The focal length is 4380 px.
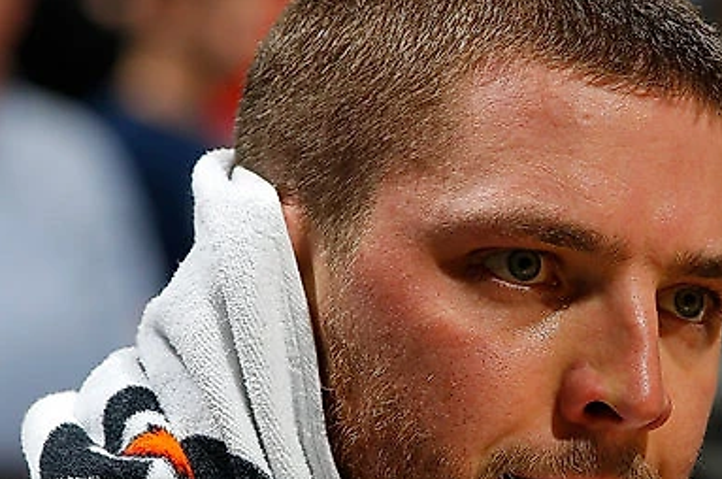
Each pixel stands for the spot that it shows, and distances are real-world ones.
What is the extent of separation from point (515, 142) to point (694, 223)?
154 millimetres

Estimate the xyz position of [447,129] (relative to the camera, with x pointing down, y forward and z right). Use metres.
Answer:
(-0.08, 3.06, 0.06)

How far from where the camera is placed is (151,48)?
11.1 meters

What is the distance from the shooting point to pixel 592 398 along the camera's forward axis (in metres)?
3.00

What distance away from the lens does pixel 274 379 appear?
3.03m

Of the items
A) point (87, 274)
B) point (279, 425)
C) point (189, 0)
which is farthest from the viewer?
point (189, 0)

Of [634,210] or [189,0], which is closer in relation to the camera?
[634,210]

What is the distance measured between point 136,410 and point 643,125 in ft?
1.35

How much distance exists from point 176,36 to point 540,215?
8100 millimetres

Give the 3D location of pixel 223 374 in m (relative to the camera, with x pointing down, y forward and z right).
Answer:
(0.09, 3.03, -0.10)

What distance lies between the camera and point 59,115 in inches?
389

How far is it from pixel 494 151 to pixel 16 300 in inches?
234

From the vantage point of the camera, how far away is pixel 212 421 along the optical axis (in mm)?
3024

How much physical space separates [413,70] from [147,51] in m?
8.06

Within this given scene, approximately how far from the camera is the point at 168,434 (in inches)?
120

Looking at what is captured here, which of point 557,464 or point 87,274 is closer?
point 557,464

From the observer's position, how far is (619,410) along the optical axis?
3005mm

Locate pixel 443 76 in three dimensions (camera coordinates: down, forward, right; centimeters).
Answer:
(-11, 309, 6)

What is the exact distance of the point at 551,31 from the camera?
10.2ft

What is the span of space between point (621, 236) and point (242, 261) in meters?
0.27

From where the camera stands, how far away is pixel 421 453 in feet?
9.92

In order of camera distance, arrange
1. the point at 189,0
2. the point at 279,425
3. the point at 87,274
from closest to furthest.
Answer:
1. the point at 279,425
2. the point at 87,274
3. the point at 189,0

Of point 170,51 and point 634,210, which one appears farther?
point 170,51
